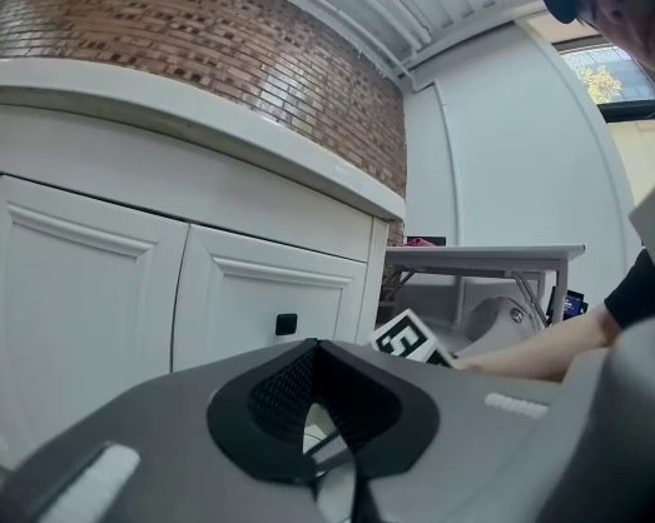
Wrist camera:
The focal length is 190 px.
the spot at pixel (178, 254) distance from lens (cm): 16.8
nearer of the spot at pixel (139, 262) and the spot at pixel (207, 162): spot at pixel (139, 262)
camera range to the spot at pixel (242, 339) (cm): 21.2
further back: the spot at pixel (169, 237) or the spot at pixel (426, 263): spot at pixel (426, 263)
